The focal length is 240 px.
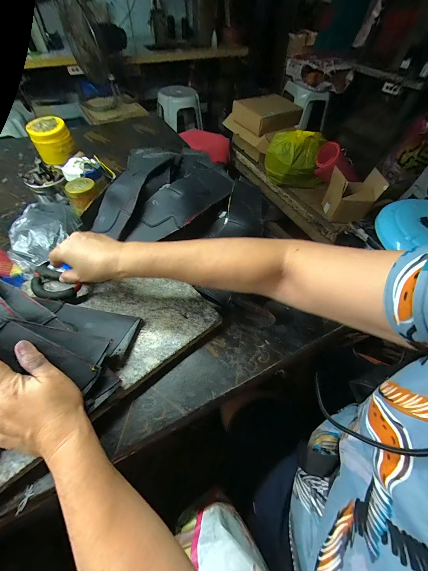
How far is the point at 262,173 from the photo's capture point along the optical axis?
4.012ft

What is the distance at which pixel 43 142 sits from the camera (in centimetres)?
62.7

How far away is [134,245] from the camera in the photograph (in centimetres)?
32.9

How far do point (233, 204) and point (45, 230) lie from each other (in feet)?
1.201

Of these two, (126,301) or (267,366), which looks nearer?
(267,366)

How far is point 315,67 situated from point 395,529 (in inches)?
88.55

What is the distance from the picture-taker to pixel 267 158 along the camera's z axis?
1031mm

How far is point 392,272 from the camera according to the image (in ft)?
0.677

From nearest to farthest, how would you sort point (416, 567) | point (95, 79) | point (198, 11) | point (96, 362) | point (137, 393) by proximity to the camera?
point (416, 567), point (96, 362), point (137, 393), point (95, 79), point (198, 11)

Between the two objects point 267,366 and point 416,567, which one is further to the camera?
point 267,366

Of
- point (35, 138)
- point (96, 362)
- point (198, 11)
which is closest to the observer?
point (96, 362)

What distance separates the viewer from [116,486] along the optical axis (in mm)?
238

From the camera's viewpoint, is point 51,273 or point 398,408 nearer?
point 398,408

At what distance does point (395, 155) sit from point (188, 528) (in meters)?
1.982

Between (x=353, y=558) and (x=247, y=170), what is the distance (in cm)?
142.0

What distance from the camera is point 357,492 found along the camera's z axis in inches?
8.75

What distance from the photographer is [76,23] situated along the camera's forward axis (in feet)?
4.206

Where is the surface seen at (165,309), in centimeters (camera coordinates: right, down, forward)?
(-8.0, 3.9, 39.1)

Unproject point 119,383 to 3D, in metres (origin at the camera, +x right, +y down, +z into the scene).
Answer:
(-0.125, 0.131, 0.317)

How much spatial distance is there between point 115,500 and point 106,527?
0.019 m

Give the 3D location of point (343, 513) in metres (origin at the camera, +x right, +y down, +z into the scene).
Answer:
(0.118, 0.208, 0.218)

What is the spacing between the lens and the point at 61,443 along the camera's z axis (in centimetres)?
24.1

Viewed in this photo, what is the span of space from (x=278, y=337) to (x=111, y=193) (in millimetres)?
394
